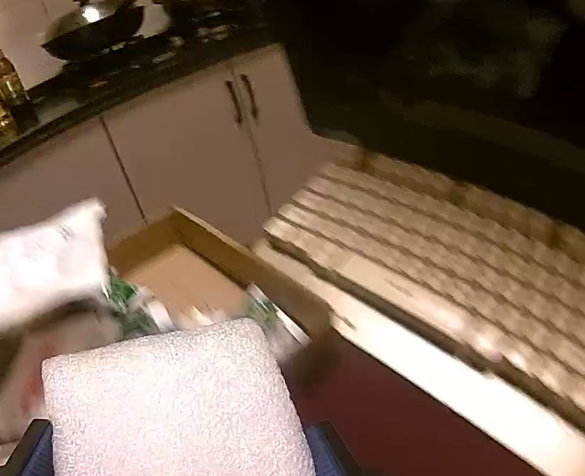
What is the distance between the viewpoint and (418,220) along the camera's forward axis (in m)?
0.312

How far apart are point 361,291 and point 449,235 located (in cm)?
7.5

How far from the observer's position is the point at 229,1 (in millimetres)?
1313

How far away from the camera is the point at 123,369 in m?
0.115

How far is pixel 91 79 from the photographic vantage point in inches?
40.40

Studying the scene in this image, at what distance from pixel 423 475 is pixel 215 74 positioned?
1.055m

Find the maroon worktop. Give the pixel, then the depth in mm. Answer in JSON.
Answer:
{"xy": [435, 456], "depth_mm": 205}

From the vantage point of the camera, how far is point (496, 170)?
305 mm

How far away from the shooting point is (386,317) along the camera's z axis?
27.7 centimetres

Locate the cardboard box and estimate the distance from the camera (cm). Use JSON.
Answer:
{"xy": [223, 257], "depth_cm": 33.6}

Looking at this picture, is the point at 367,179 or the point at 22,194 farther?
the point at 22,194

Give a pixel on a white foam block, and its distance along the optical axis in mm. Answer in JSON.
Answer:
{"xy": [180, 463], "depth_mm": 100}

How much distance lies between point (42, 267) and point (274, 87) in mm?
1113

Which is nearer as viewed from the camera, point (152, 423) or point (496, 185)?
point (152, 423)

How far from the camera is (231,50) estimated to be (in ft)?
3.558

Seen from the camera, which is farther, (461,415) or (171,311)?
(171,311)

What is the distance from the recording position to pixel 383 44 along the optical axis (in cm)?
30.9

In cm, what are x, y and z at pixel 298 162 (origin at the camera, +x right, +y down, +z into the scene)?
(2.6, -23.8, 138.4)

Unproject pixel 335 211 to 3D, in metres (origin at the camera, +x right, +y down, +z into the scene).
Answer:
(0.033, -0.021, 0.339)

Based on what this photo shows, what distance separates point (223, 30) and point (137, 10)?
0.280m
